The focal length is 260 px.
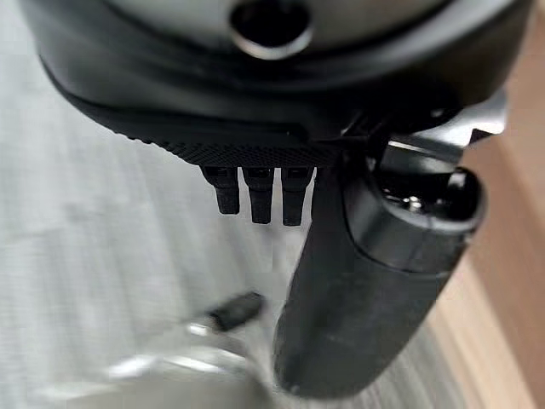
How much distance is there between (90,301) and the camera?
1.659 feet

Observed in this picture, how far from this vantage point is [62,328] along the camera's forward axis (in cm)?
49.0

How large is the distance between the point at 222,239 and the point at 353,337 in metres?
0.511

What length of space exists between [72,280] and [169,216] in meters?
0.218

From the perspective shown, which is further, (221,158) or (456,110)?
(221,158)

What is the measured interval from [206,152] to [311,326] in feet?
0.202

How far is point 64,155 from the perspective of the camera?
1.864 feet

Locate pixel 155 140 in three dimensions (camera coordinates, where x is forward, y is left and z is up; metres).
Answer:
(0.067, 0.034, 0.019)

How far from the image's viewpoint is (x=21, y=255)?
20.19 inches

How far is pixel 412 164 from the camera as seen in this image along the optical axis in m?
0.056

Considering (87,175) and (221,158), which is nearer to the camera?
(221,158)

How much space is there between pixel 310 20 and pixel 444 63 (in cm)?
2.5

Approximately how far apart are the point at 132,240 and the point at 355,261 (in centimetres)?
58.6

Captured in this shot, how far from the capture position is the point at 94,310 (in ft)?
1.648

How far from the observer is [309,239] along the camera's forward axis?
0.073m

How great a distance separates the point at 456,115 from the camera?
0.054 meters

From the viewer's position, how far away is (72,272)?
0.515 metres

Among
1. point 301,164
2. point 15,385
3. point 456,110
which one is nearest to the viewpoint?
point 456,110

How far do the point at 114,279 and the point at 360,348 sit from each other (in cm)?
58.4

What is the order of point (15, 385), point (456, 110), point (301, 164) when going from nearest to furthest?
point (456, 110)
point (301, 164)
point (15, 385)

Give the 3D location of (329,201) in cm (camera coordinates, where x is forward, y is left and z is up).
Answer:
(6.5, -1.1, 0.3)

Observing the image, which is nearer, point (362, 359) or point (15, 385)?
point (362, 359)

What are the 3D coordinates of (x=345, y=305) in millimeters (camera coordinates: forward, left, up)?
(66, -16, -24)
